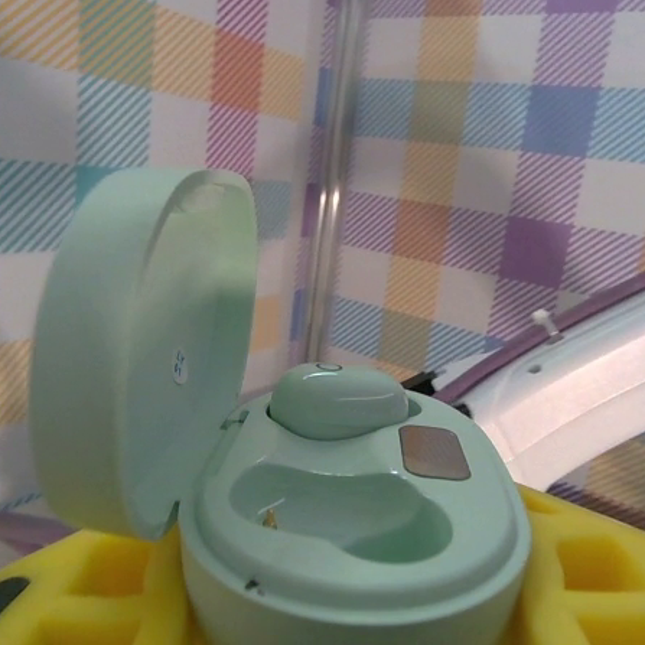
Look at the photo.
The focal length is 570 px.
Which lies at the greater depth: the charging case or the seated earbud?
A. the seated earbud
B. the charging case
A. the seated earbud
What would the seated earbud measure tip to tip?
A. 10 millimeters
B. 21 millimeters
B. 21 millimeters
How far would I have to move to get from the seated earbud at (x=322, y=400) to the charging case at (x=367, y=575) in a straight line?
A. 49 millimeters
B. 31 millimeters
B. 31 millimeters
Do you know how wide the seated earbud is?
11 millimeters
